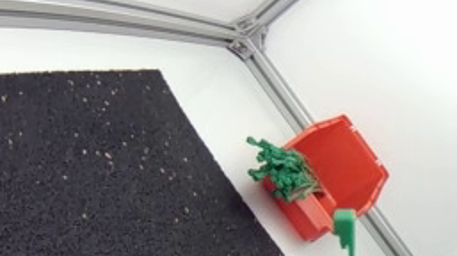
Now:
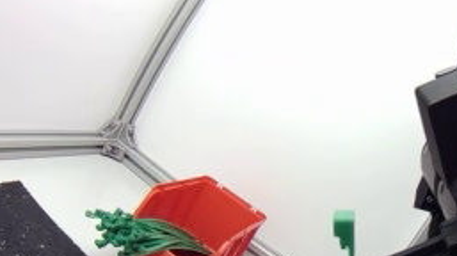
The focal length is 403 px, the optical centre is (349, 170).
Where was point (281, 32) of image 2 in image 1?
[454, 1]
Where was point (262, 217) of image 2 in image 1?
[384, 173]
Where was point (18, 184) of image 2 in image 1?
[158, 73]
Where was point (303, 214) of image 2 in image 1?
[411, 176]
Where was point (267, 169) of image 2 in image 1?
[393, 123]
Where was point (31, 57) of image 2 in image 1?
out of view
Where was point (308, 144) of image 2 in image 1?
[441, 116]
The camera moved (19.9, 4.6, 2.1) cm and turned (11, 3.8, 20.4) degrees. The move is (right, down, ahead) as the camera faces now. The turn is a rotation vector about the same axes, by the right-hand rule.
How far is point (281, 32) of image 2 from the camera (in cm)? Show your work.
Same point in image 1: (454, 1)
Lens distortion: too large to triangulate
Depth by eye ≈ 81.0 cm
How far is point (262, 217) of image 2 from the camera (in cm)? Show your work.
Same point in image 1: (384, 173)
Lens distortion: small
Without the rotation = (384, 173) rotated by (-11, -3.8, -20.4) degrees = (371, 242)
Shift in x = 371 - 262 = 109 px
Pixels from centre = 371 - 349 = 22 px
Depth = (focal length * move right - pixels from centre * move ahead) / shift = (403 * 19.9 - 22 * 2.1) / 109 = (8019.7 - 46.2) / 109 = 7973.5 / 109 = 73.2 cm
